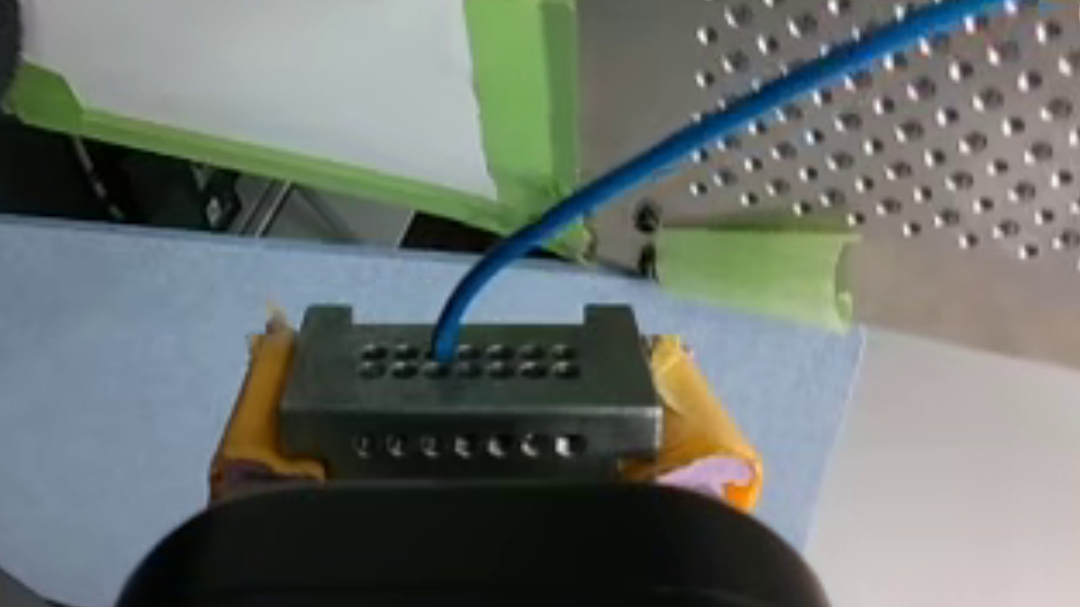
Measure longest side of the green tape at (753, 270). No need to be exact.
=> ~3 inches
What's the z-distance of the green tape at (753, 270) from the camera? No need to be exact.
=> ~17 inches
